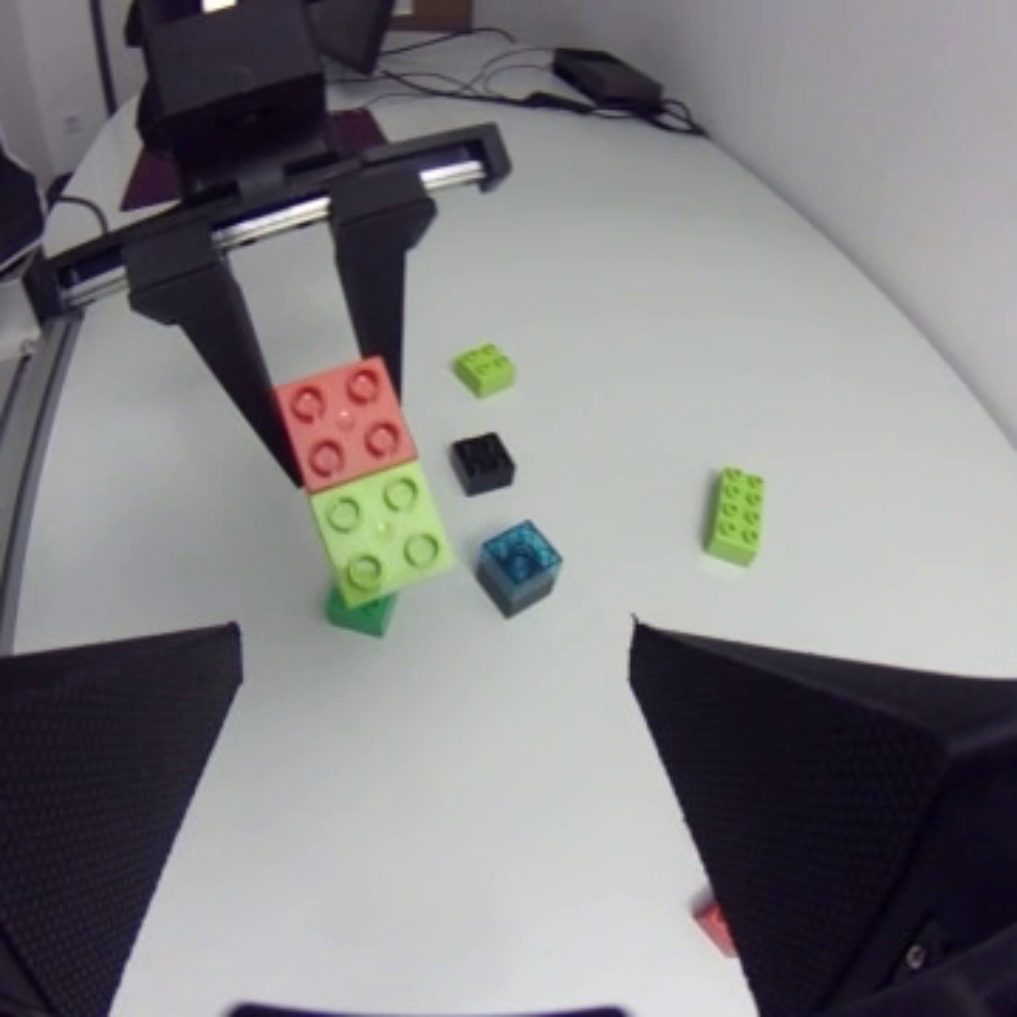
### Planning a pinch grasp on the red plastic brick at [340, 405]: how wide is it? Round it.
I'd put it at 3cm.

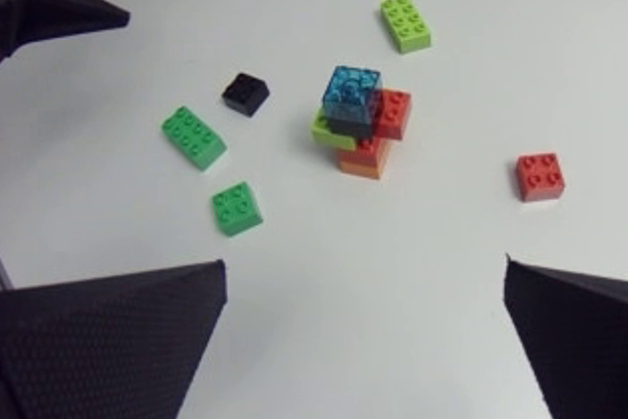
### Planning a pinch grasp on the blue brick at [355, 82]: how wide is it? Round it.
I'd put it at 3cm.

